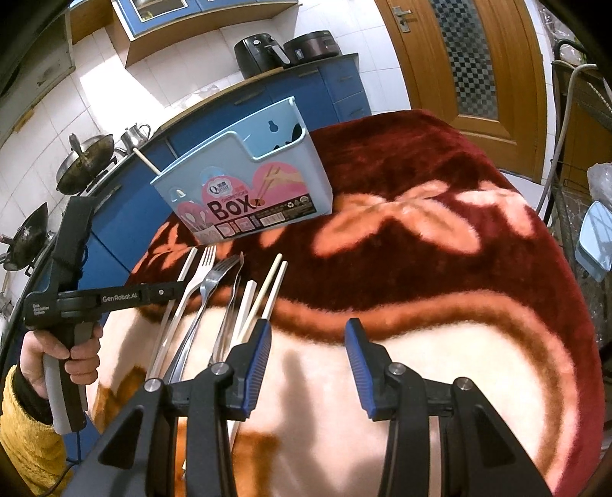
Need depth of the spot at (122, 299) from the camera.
~14.0 cm.
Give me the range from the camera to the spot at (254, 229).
~26.0 cm.
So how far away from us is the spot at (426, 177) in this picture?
~22.8 cm.
